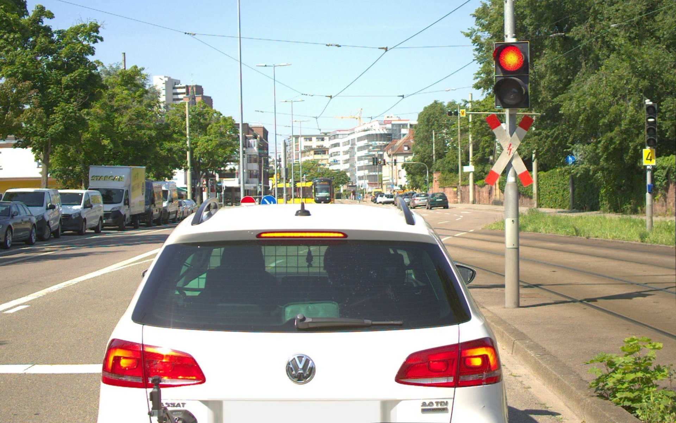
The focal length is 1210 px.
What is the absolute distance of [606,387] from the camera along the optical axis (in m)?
7.85

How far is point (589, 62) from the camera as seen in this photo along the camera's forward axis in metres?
57.2

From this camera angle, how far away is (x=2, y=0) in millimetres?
34349

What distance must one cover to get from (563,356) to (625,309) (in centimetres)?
410

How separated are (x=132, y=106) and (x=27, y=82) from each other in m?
17.9

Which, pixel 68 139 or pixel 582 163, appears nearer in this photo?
pixel 68 139

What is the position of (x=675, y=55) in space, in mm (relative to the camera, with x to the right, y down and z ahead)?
(14251, -6301, 50552)

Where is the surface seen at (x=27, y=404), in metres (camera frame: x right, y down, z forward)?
(-2.20, 1.40, 8.63)

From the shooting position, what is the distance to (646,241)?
29114mm

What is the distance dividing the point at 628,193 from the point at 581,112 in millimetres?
5405

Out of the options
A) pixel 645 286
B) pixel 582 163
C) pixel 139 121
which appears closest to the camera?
pixel 645 286

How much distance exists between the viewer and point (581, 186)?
68.8 metres

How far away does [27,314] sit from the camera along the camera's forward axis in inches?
596

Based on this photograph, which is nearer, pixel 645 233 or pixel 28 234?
pixel 645 233

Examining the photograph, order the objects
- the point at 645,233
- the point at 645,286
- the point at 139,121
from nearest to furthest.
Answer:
the point at 645,286 < the point at 645,233 < the point at 139,121

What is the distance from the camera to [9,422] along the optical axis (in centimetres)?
801

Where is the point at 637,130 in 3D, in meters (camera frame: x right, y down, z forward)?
(13.00, -3.28, 52.03)

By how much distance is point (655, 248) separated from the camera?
88.2 feet

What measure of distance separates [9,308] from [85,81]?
40.8 meters

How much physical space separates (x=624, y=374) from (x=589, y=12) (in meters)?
55.8

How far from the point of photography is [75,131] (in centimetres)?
5532

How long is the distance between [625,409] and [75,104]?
159 feet
